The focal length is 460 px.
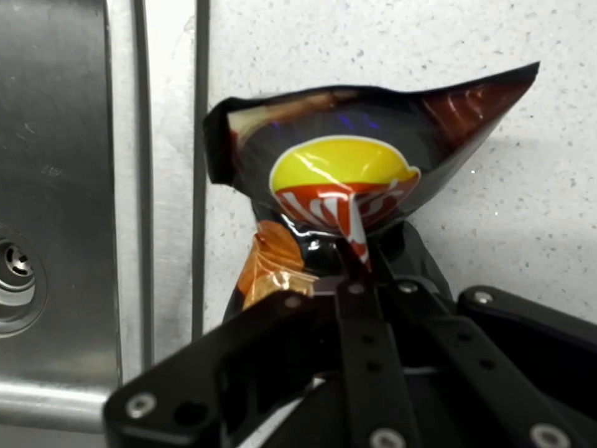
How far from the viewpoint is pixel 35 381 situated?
0.400m

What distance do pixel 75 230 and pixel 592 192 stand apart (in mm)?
359

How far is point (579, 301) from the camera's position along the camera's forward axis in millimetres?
265

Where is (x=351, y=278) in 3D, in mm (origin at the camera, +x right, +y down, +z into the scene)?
(16, 16, 137)

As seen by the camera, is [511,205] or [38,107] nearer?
[511,205]

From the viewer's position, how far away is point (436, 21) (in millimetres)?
224

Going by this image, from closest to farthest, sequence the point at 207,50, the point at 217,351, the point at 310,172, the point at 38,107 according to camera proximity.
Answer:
1. the point at 217,351
2. the point at 310,172
3. the point at 207,50
4. the point at 38,107

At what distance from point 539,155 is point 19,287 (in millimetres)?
409

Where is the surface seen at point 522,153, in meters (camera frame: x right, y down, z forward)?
(0.115, -0.036, 0.242)

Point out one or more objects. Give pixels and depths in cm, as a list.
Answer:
- packet (345, 165): 13.8 cm

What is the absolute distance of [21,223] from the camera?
36.8cm

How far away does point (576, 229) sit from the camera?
9.96 inches

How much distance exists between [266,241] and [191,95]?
0.098 meters

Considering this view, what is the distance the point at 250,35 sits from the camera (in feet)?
0.744

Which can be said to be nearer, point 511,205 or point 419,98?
point 419,98

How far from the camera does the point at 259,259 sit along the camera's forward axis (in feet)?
0.570

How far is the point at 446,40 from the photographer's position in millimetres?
227

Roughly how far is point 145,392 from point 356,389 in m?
0.041
